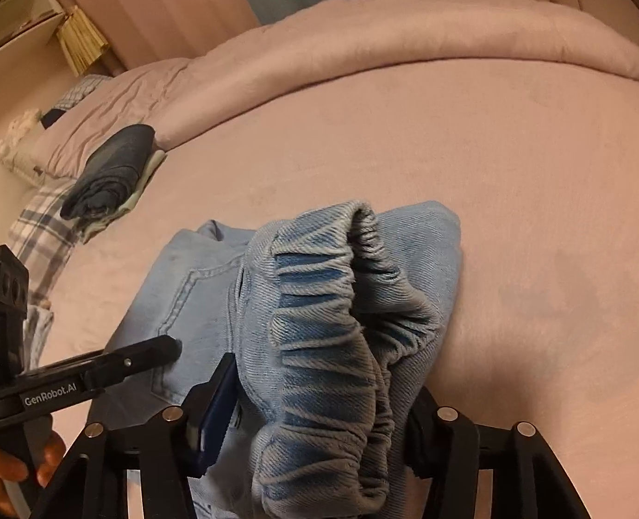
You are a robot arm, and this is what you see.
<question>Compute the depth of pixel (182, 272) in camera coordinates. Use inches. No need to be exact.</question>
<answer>~8 inches</answer>
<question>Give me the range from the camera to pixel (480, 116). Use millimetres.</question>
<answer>~219 millimetres</answer>
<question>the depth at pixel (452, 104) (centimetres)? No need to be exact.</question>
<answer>~25 centimetres</answer>
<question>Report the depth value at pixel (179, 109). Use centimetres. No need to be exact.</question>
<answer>~48 centimetres</answer>
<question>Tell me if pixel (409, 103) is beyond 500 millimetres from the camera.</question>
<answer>no</answer>
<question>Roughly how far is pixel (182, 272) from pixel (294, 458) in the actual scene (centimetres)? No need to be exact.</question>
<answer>~17 centimetres</answer>
